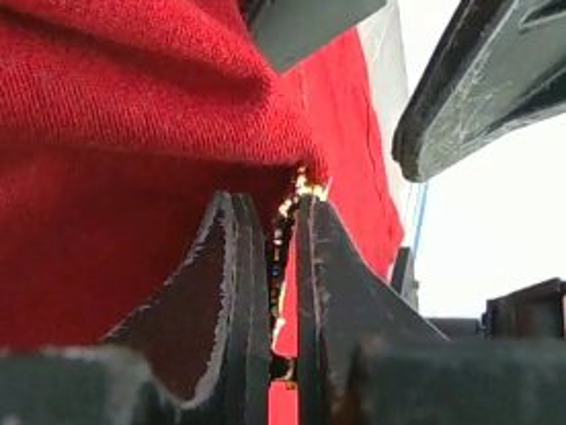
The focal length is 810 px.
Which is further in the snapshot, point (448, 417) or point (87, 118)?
point (87, 118)

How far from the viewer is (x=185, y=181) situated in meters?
0.145

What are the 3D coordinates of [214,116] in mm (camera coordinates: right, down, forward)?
(-11, -16, 129)

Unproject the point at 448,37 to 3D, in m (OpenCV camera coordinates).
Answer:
(0.031, -0.033, 0.150)

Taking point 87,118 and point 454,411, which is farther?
point 87,118

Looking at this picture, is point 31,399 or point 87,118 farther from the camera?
point 87,118

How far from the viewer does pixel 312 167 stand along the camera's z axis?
147 millimetres

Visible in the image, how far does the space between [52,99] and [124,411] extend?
8.6 cm

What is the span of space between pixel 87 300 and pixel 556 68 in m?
0.111

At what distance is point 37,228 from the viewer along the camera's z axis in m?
0.136

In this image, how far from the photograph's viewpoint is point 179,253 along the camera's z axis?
0.151 meters

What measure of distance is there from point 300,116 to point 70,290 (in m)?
0.051

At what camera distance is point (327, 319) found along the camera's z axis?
0.297ft

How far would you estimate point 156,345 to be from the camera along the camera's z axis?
0.274ft

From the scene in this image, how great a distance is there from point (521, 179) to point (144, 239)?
2.475 feet

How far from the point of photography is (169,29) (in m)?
0.120

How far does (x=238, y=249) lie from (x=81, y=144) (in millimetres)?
30

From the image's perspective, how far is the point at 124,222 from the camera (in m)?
0.146

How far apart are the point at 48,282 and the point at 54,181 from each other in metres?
0.019

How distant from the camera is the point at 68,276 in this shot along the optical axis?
143 millimetres

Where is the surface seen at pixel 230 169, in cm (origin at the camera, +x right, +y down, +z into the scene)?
(-0.9, -0.8, 14.4)
